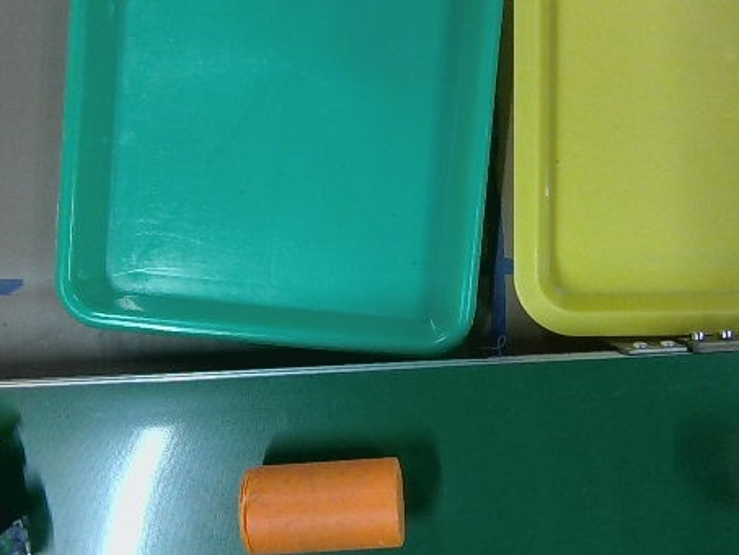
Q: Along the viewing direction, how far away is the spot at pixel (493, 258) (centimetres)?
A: 46.7
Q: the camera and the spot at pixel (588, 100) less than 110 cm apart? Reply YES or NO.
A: YES
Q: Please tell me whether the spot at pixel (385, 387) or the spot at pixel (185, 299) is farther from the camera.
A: spot at pixel (185, 299)
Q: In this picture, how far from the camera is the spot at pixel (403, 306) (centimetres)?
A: 47.0
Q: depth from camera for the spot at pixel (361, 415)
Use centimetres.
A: 40.8
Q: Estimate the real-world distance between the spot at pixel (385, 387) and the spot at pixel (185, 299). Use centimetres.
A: 15.0
